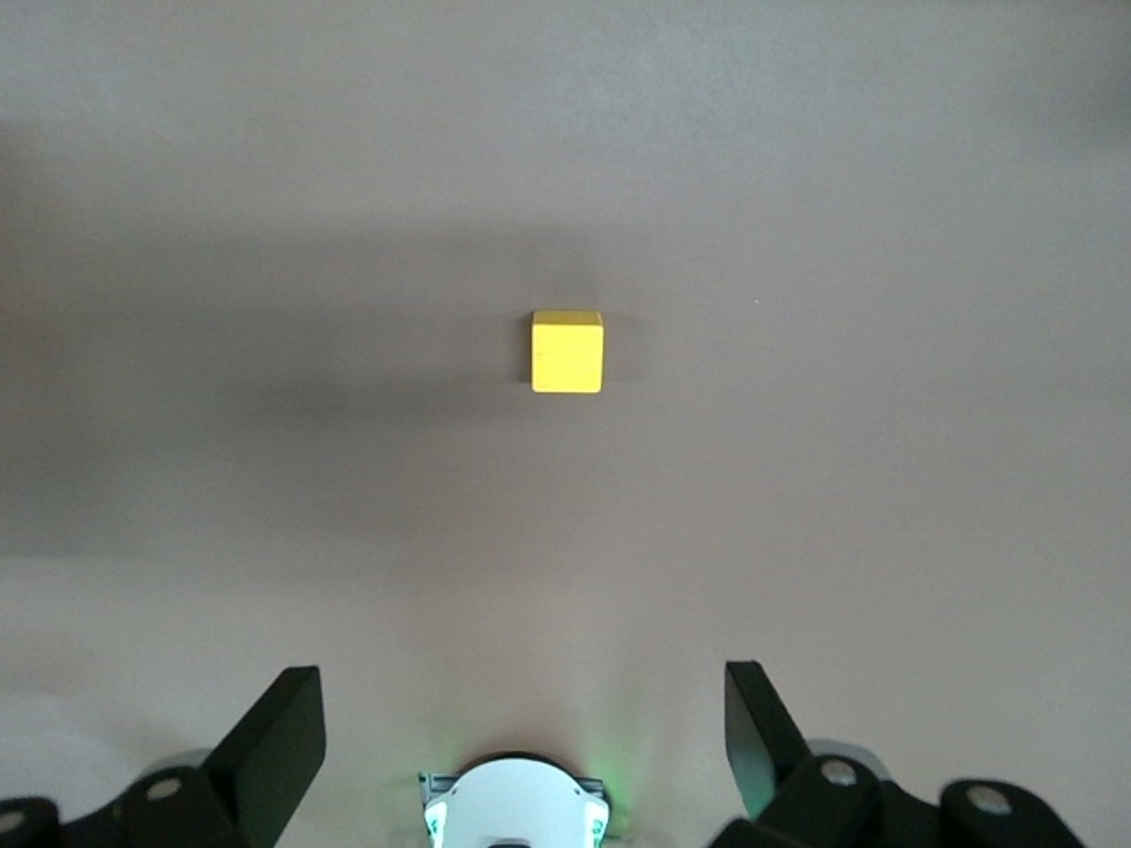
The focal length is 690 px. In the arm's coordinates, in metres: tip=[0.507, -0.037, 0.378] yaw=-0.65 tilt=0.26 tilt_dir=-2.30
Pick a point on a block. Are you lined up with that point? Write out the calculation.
Block: at (568, 350)
Going straight down, the gripper lands at: (559, 338)
Offset right in the picture ≈ 0.007 m
Offset up in the picture ≈ -0.009 m
Picture right, in the arm's axes = (cos(yaw), sin(yaw)) = (cos(-0.65), sin(-0.65)) = (0.796, -0.605)
Picture up, in the arm's axes = (-sin(yaw), cos(yaw)) = (0.605, 0.796)
Move = offset right × picture right + offset up × picture up = 0.007 × (0.796, -0.605) + (-0.009) × (0.605, 0.796) = (0.000, -0.011) m
Goal = tip + move = (0.507, -0.037) + (0.000, -0.011) = (0.507, -0.048) m
Length of the move = √(0.000² + (-0.011)²) = 0.011 m
Lined up (within 0.02 m)? 0.011 < 0.02, so yes
